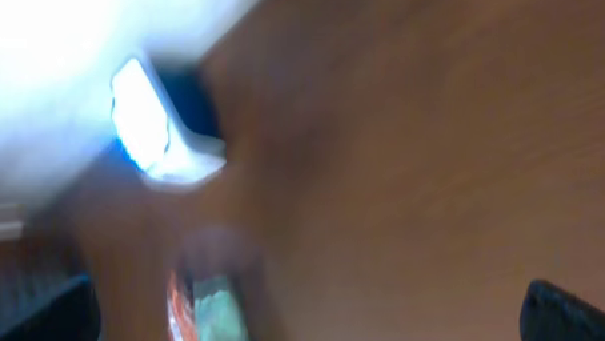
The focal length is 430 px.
What's the spatial distance between point x=505, y=143 and point x=461, y=73 (cm)? Round it. Digits only.
6
quick q: point x=113, y=287 under 110 cm from the cam? Yes or no?
yes
If you measured from the camera, how much farther would point x=297, y=245 be than point x=505, y=143 (cm)? Round it. Digits only.
14
Depth of point x=413, y=313 from the viewer (cm)? Round it. Digits only.
34
